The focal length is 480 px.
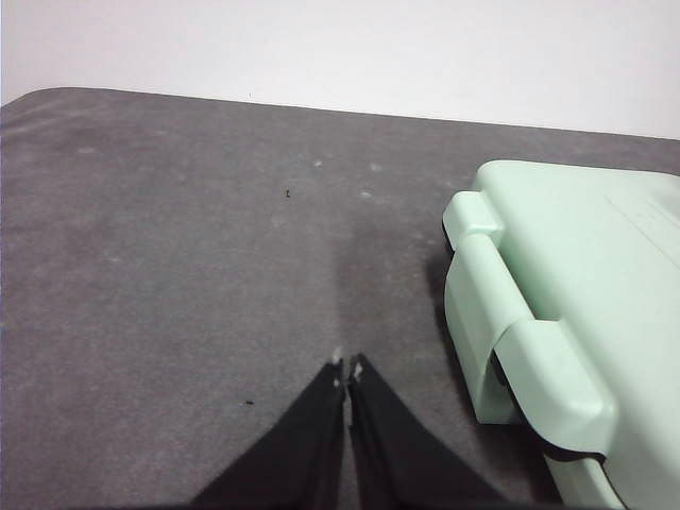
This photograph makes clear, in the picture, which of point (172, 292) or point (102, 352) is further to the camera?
point (172, 292)

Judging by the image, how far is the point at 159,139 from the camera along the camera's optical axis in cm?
52.9

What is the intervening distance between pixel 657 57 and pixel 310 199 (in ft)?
1.846

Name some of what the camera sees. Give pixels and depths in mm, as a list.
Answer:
- bare grey table (192,267): 342 mm

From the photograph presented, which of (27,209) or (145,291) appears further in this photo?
(27,209)

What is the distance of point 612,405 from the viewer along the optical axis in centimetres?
16.9

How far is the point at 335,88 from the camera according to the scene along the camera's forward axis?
0.676 meters

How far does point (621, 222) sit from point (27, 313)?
1.139 ft

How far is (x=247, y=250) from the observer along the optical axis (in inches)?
14.50

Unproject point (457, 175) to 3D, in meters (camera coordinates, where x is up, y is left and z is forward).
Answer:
(0.088, -0.121, 0.532)

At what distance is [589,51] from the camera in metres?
0.664

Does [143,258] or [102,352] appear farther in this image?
[143,258]

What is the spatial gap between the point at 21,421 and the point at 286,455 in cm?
21.5

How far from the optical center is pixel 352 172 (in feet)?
1.681

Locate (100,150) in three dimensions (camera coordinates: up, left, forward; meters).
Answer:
(0.106, 0.249, 0.488)

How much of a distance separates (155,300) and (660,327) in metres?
0.273

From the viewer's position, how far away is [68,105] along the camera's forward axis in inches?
23.18

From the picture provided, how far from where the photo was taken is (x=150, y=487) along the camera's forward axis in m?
0.210
